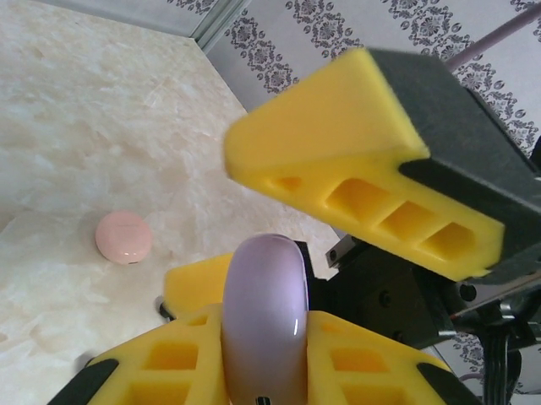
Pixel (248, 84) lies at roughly 0.724 meters from the camera.
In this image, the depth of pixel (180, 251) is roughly 0.348 meters.
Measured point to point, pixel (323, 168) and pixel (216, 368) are 0.042 meters apart.
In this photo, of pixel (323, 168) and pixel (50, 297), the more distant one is pixel (50, 297).
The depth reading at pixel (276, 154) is 0.066 meters.
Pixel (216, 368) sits 0.062 meters from the camera.
